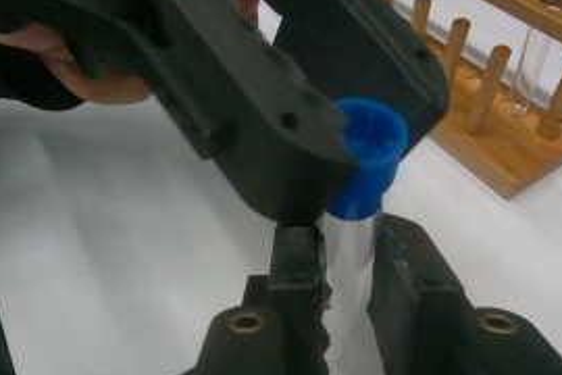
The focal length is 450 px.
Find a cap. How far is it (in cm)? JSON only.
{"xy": [367, 157], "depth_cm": 6.8}
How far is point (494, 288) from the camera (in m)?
0.23
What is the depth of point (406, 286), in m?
0.08
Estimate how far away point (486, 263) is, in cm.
24.0
